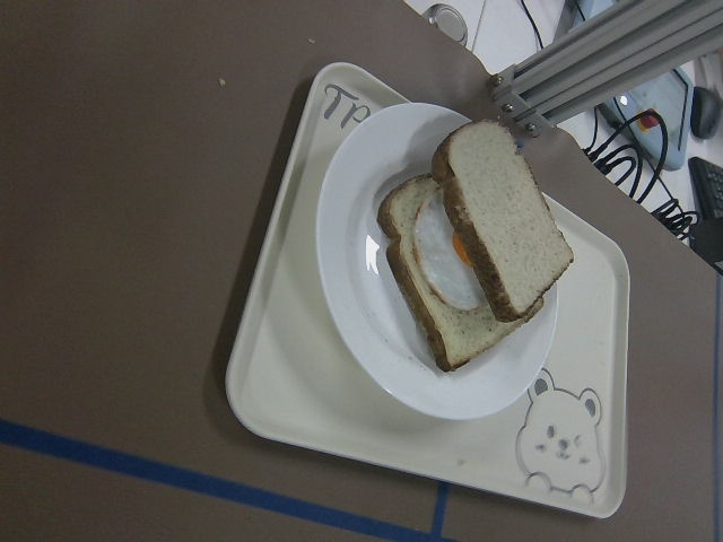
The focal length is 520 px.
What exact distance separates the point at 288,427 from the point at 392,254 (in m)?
0.127

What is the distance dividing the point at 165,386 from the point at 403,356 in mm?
149

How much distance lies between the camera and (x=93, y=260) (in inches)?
10.92

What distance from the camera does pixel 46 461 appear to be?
249 mm

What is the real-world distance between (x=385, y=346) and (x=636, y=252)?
0.340 m

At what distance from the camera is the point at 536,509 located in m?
0.399

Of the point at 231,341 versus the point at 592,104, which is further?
the point at 592,104

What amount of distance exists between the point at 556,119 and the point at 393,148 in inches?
8.13

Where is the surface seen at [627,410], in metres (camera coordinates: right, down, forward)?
(0.243, 0.126, 0.479)

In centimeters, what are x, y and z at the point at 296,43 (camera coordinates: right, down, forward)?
(-4.6, -16.3, 37.2)

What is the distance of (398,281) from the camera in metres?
0.351

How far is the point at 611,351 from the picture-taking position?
48.4 centimetres

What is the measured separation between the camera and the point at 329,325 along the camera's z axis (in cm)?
33.4

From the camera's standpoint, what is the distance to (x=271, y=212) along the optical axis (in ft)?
1.087

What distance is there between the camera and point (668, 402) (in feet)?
1.687

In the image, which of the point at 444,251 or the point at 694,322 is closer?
the point at 444,251

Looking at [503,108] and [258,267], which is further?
[503,108]

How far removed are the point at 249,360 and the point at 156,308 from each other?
5.9 cm

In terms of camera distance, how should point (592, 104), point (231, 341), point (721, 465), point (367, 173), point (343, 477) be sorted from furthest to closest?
point (721, 465) → point (592, 104) → point (367, 173) → point (343, 477) → point (231, 341)

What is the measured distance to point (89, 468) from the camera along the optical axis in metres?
0.257

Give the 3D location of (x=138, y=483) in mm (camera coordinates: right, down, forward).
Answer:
(-114, 108, 267)

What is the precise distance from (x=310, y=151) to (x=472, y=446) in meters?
0.237

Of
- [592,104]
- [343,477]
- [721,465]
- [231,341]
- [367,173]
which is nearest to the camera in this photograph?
[231,341]
